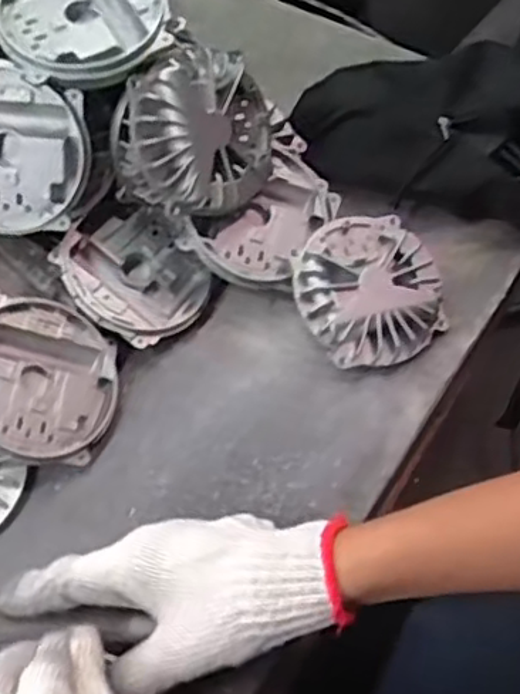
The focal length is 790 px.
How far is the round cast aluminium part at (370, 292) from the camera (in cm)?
57.5
